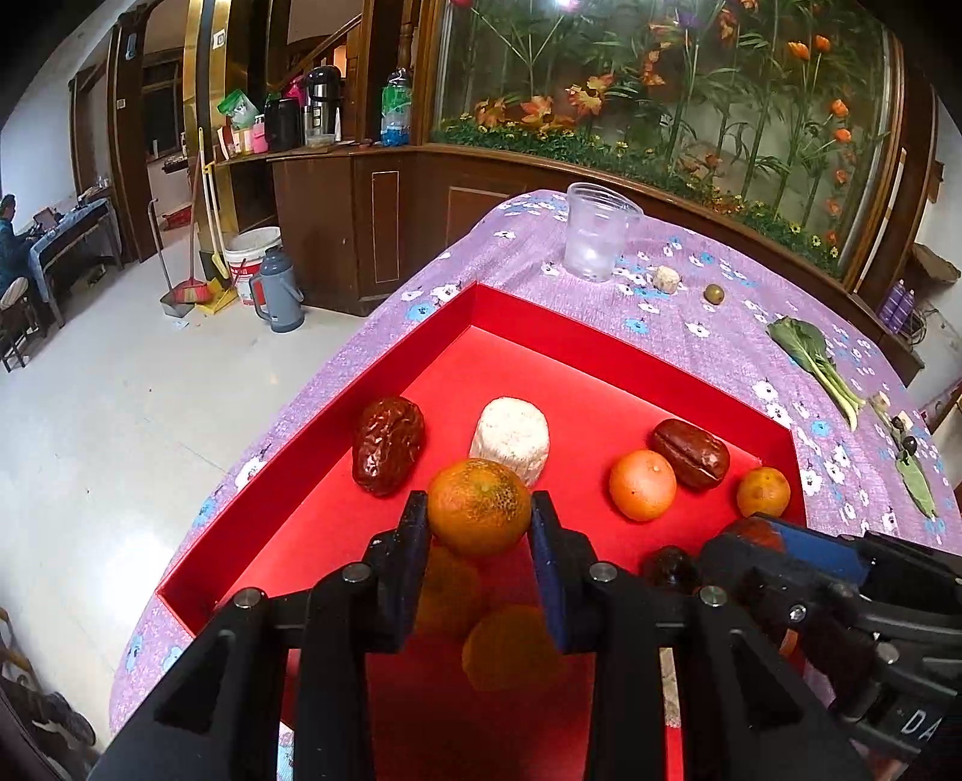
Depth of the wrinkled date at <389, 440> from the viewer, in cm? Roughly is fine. 14
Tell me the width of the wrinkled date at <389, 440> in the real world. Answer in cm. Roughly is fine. 3
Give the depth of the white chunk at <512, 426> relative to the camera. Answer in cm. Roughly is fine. 15
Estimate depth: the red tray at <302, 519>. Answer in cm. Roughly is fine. 14
